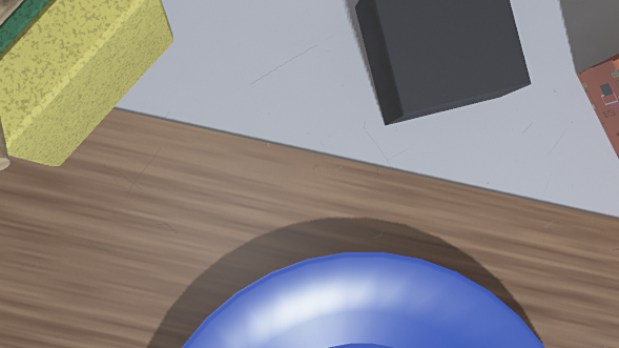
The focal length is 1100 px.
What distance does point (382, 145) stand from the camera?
572mm

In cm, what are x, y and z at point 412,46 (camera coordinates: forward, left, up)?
(51.0, -4.8, 5.9)

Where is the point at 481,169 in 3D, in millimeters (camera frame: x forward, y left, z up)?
(575, -90, 2)

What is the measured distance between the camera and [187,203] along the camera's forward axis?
0.563 metres

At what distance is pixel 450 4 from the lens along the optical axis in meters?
0.512

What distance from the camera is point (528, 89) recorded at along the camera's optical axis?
1.897 feet

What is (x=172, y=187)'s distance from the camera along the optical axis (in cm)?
56.3

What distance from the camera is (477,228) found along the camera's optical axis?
1.877ft

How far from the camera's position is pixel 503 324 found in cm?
55.3

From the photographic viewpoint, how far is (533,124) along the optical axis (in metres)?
0.578
